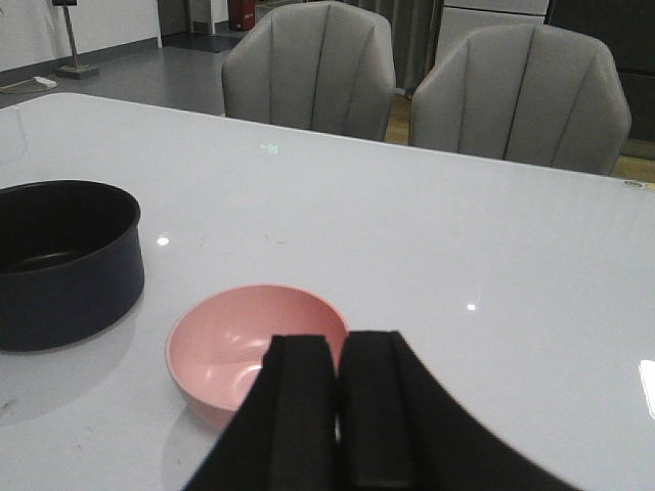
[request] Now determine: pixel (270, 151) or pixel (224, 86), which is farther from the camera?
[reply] Pixel (224, 86)
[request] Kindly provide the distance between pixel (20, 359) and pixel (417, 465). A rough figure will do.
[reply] About 439 millimetres
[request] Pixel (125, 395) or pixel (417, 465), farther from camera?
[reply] Pixel (125, 395)
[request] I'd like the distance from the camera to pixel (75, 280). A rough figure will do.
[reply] About 402 millimetres
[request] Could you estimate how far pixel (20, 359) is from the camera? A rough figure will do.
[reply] About 419 millimetres
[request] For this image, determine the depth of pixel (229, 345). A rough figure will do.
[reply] About 409 millimetres
